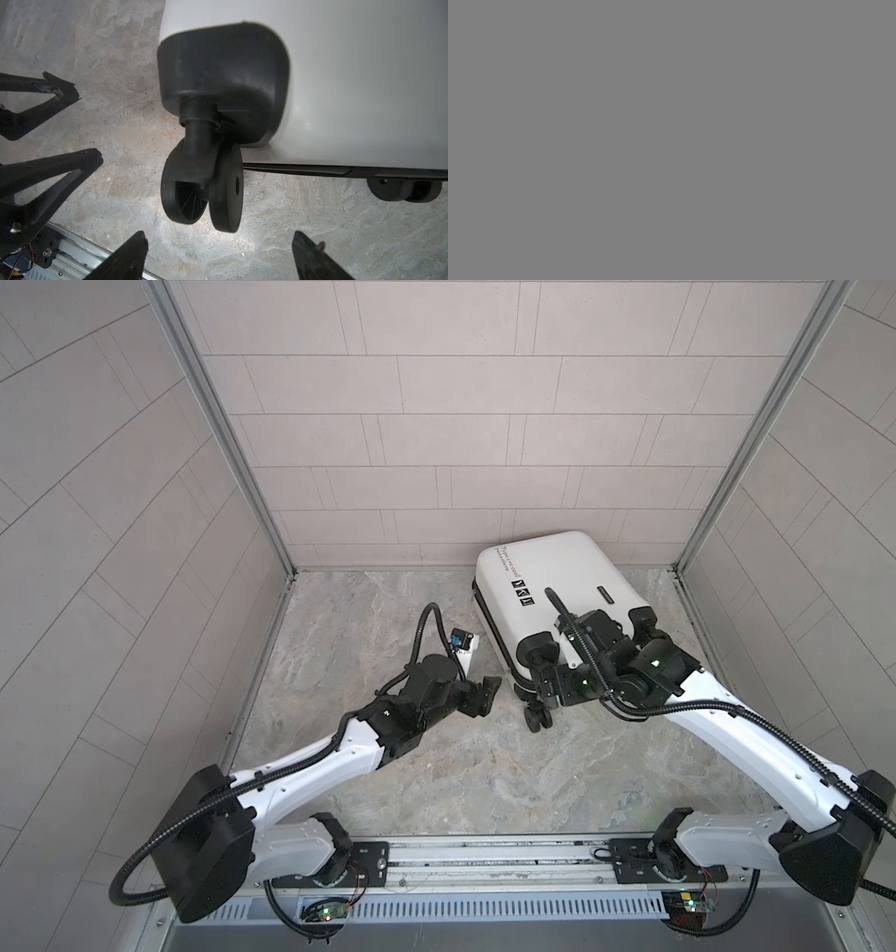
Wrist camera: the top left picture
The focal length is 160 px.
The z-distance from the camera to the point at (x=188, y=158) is 3.5 inches.
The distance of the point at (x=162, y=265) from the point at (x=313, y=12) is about 15.4 inches.
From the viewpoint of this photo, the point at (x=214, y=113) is 3.4 inches away.
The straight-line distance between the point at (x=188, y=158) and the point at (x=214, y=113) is 1.1 inches.
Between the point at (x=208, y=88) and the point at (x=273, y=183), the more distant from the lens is the point at (x=273, y=183).
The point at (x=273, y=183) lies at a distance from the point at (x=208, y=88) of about 9.8 inches.
